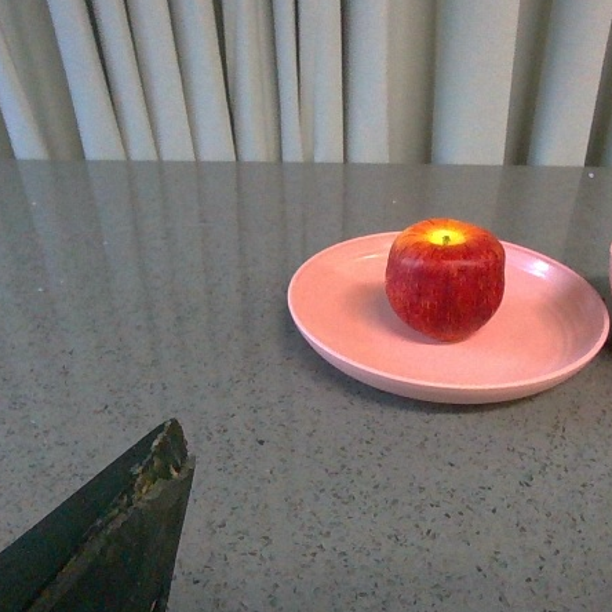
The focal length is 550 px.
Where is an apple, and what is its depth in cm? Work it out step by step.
Position in the image: (445, 265)
Endpoints: (386, 264), (502, 293)
Apparent span = √((502 − 386)² + (293 − 264)²) = 120 px
True span ≈ 7.0 cm
Distance = focal length × true span ÷ apparent span = 550 × 7.0 ÷ 120 = 32.1 cm
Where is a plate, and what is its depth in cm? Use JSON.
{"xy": [549, 327], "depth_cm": 34.8}
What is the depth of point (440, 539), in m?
0.22
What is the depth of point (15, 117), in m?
0.68
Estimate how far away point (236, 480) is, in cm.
24.2
